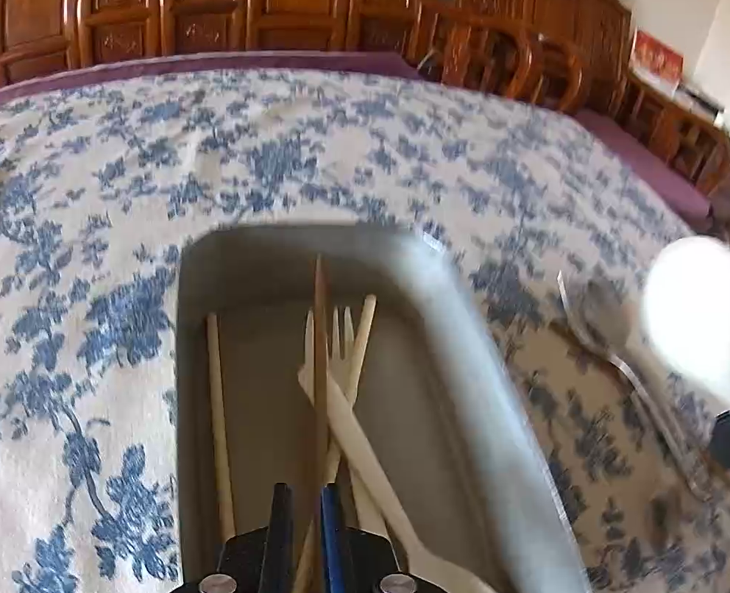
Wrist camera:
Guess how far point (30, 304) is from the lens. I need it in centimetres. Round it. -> It's 21 centimetres away.
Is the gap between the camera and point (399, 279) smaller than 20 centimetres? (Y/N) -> N
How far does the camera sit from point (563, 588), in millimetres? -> It's roughly 120 millimetres from the lens.
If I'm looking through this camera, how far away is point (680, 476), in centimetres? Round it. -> About 22 centimetres from the camera.
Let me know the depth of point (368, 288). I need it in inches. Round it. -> About 9 inches.
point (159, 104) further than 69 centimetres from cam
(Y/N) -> N
